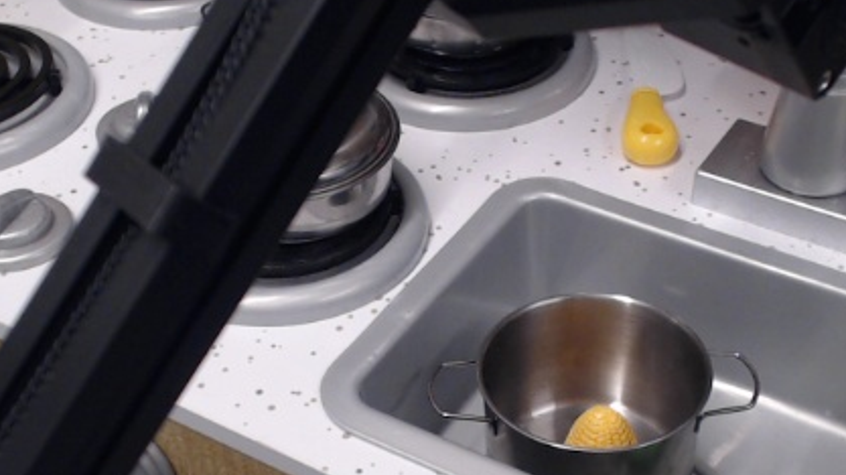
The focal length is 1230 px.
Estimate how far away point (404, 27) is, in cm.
18.8
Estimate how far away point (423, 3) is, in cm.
18.8
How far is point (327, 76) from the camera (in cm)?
18.2
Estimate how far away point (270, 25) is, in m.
0.18
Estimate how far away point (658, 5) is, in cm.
17.5
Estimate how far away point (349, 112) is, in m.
0.19
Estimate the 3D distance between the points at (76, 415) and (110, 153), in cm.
4.0
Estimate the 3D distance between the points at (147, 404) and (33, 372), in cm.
1.8
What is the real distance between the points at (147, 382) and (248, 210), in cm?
3.1
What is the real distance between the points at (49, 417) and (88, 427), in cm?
0.7
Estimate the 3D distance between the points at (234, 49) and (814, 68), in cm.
9.4
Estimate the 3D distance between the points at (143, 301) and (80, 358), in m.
0.01
